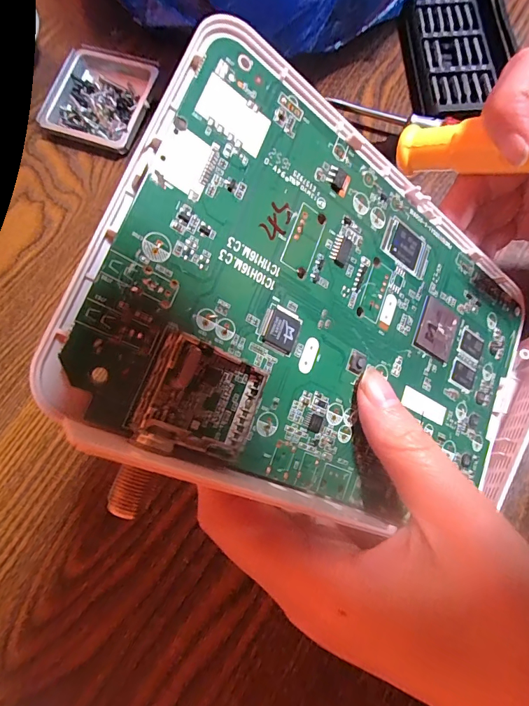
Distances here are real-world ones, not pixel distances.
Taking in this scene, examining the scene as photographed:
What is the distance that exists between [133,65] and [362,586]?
33.8 centimetres

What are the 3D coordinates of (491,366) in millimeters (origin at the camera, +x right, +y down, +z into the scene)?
(97, 6, 167)

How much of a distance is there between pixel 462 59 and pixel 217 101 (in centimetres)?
26.3

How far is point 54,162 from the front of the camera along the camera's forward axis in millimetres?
272

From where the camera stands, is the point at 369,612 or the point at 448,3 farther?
the point at 448,3

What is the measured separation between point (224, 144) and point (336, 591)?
0.389 feet

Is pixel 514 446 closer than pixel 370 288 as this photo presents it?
No

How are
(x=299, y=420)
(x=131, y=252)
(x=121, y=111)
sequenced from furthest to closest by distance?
(x=121, y=111)
(x=299, y=420)
(x=131, y=252)

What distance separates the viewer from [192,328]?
0.330 ft

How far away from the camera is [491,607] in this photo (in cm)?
10.1

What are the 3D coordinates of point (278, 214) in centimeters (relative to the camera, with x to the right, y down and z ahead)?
(0.4, -4.0, 11.3)

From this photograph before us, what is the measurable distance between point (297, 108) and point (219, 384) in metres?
0.085

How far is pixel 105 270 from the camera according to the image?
0.295 feet

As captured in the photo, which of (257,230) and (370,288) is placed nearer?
(257,230)

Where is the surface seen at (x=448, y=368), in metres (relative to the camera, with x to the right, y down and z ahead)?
(0.072, 0.006, 0.153)

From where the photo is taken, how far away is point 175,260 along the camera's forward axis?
9.8 cm

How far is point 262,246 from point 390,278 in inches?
2.03

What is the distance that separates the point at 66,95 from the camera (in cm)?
28.0

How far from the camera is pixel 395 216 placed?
137 millimetres

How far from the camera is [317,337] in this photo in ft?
0.398

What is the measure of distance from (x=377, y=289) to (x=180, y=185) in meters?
0.072

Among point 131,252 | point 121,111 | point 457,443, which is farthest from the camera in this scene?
point 121,111

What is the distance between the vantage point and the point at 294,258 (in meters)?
0.117
